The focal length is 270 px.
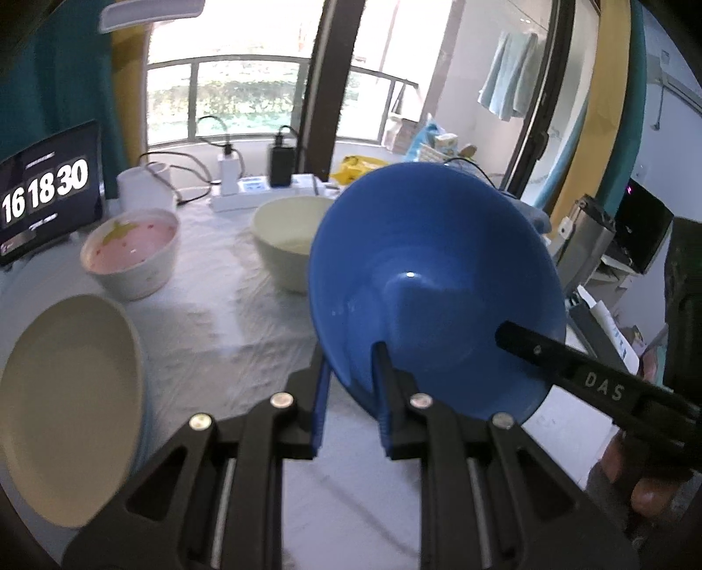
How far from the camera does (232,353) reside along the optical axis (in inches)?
7.90

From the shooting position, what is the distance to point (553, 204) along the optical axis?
0.82 m

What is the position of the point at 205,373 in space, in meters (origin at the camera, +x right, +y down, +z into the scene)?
(-0.111, 0.070, 0.180)

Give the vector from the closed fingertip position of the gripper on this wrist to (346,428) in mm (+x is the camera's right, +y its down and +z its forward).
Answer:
(-1, 69, 42)

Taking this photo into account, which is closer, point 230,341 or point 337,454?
point 337,454

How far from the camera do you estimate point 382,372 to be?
9.6cm

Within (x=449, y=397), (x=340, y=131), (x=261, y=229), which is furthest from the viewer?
(x=340, y=131)

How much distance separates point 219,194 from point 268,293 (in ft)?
0.67

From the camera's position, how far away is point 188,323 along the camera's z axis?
21.0 centimetres

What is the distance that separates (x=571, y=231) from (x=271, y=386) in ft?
1.40

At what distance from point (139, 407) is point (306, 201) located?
259mm

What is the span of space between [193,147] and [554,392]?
6.675ft

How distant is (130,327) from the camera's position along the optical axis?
5.43 inches

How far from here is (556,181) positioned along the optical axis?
80.5 cm

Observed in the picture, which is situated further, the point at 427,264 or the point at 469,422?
the point at 427,264

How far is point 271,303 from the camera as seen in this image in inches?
9.82

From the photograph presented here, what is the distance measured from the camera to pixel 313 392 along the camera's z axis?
0.08 metres

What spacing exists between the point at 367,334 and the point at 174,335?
0.17m

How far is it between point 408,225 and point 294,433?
0.516 feet

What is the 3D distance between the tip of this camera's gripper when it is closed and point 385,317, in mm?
61

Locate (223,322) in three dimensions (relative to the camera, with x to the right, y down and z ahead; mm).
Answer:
(-112, 35, 221)

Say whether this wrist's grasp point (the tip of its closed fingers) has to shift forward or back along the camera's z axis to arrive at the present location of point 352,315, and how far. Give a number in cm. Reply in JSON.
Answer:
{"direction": "forward", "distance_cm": 3.8}

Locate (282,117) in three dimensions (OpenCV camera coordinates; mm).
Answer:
(-478, -1195, 1626)

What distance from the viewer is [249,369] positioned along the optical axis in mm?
194

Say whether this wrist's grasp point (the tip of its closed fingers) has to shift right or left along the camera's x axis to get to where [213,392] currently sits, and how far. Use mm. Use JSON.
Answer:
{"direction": "left", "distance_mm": 101}

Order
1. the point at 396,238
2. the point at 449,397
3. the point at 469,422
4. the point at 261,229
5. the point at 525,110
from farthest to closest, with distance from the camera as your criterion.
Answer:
the point at 525,110, the point at 261,229, the point at 396,238, the point at 449,397, the point at 469,422

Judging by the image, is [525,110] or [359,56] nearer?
[525,110]
